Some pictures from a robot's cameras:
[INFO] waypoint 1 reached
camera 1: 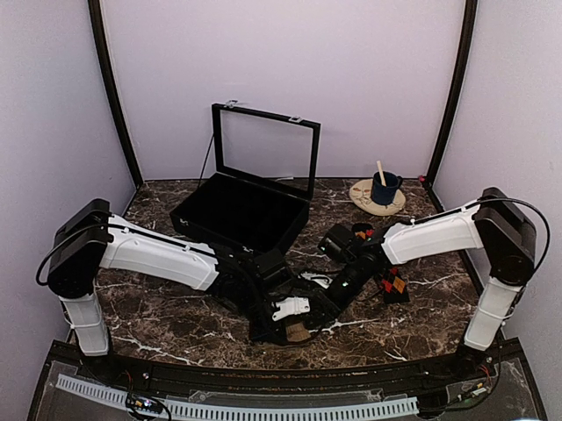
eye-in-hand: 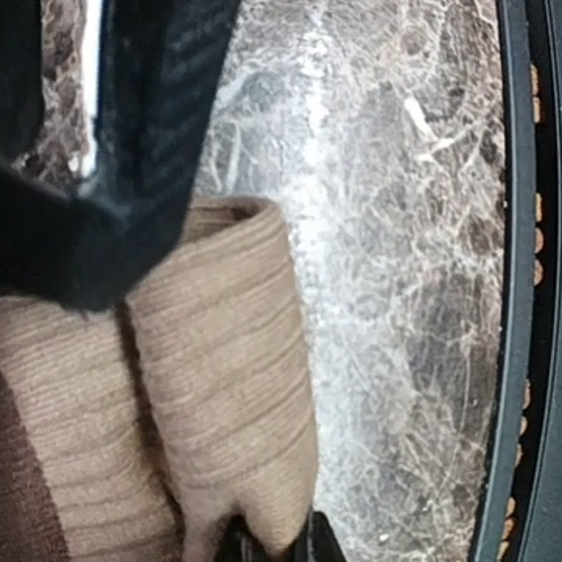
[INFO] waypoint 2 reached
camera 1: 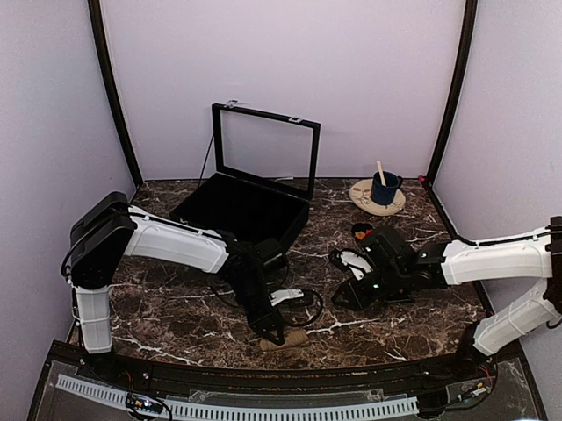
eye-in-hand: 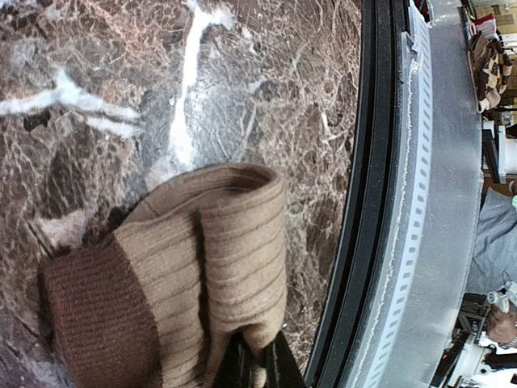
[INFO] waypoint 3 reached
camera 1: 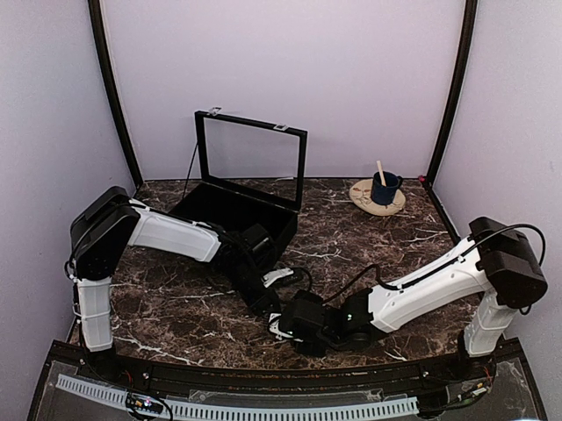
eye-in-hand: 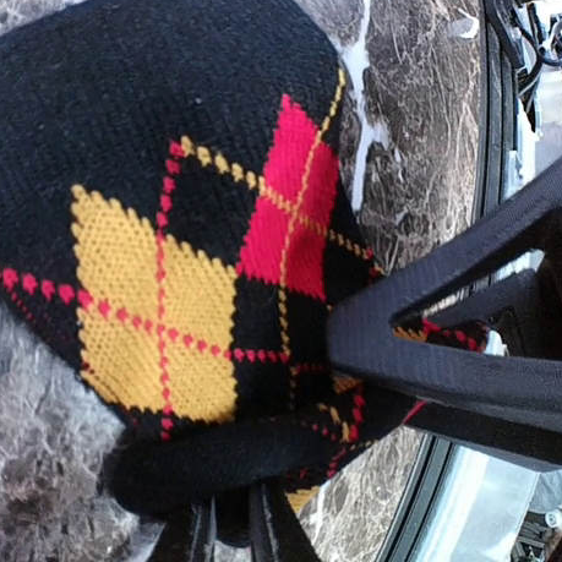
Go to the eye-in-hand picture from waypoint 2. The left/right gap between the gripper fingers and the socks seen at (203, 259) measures 16mm left.
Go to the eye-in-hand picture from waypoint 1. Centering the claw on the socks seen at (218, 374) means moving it 9mm left and 35mm up.
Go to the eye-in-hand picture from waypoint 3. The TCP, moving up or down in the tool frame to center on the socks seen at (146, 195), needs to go 67mm up.
